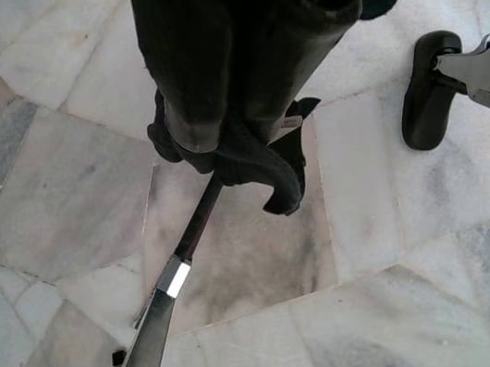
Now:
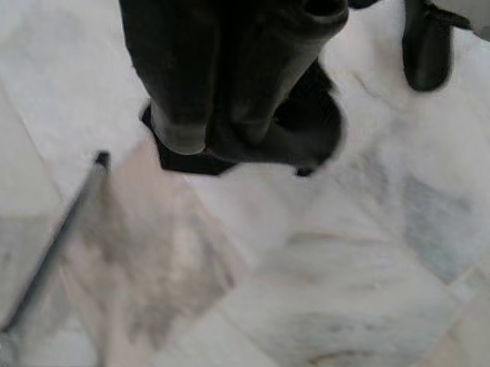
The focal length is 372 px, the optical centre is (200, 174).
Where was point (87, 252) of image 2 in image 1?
[181, 199]
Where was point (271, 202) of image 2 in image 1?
[388, 228]
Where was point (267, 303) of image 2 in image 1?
[338, 319]
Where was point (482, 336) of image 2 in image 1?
out of view
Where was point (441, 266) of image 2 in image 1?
out of view
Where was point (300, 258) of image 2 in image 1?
[389, 290]
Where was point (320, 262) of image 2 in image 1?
[405, 300]
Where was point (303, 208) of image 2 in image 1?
[414, 245]
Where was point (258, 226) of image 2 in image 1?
[365, 245]
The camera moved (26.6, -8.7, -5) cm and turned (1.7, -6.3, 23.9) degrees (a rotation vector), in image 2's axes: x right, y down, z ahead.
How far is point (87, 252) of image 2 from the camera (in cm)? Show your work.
In image 1: (181, 199)
Lens distortion: small
With the camera's turn undone = (181, 199) rotated by (-1.7, 6.3, -23.9) degrees = (235, 207)
Disparity in x = 235 - 87 = 148 px
Pixels from centre = 235 - 200 = 35 px
Depth = (focal length * move right - pixels from centre * move ahead) / disparity = (372 * 26.6 - 35 * (-5)) / 148 = (9895.2 - (-175)) / 148 = 10070.2 / 148 = 68.0 cm
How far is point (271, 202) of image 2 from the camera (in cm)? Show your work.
In image 1: (388, 228)
Lens distortion: small
With the camera's turn undone = (388, 228) rotated by (-1.7, 6.3, -23.9) degrees = (451, 148)
Disparity in x = 451 - 271 = 180 px
Pixels from centre = 451 - 200 = 251 px
Depth = (focal length * move right - pixels from centre * move ahead) / disparity = (372 * 26.6 - 251 * (-5)) / 180 = (9895.2 - (-1255)) / 180 = 11150.2 / 180 = 61.9 cm
